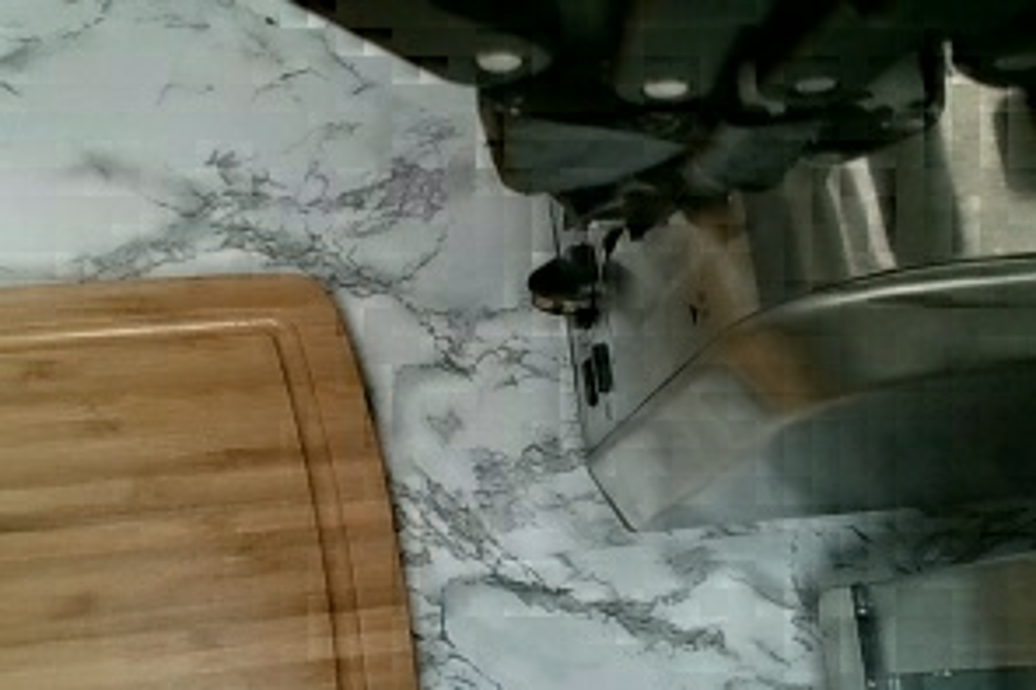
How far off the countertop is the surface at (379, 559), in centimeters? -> 1.8 cm
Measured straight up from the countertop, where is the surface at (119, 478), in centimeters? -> 1.9 cm
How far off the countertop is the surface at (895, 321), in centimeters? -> 17.6 cm
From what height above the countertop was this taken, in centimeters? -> 38.2 cm
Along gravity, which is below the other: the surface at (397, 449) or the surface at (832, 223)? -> the surface at (397, 449)
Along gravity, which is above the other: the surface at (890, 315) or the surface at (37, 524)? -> the surface at (890, 315)
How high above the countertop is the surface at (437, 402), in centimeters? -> 0.0 cm
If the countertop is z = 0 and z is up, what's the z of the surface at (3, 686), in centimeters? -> 1.9 cm
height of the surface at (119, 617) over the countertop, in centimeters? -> 1.9 cm
